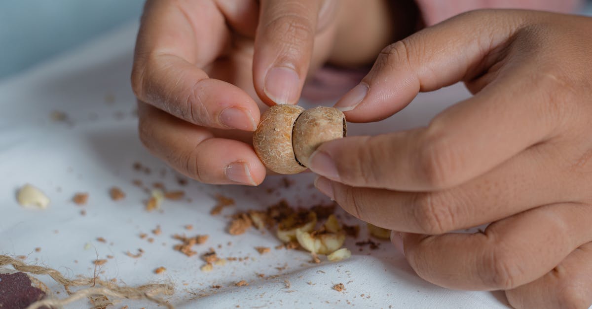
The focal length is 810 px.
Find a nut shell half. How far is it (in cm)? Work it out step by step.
Position in the image: (277, 139)
Endpoints: (277, 105), (278, 173)
Size in the image = sqrt((278 - 277)^2 + (173 - 105)^2) = 68 px
True size: about 2.0 cm
Distance from the camera = focal length * true size / size in the image = 810 * 2.0 / 68 = 23.8 cm
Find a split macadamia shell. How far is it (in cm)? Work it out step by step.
Position in the image: (295, 135)
Endpoints: (255, 152), (343, 115)
Size in the image = sqrt((343 - 255)^2 + (152 - 115)^2) = 95 px
True size: about 2.7 cm
Distance from the camera = focal length * true size / size in the image = 810 * 2.7 / 95 = 23.0 cm
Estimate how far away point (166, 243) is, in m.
0.26
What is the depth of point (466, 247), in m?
0.22
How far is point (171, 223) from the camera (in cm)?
26.9
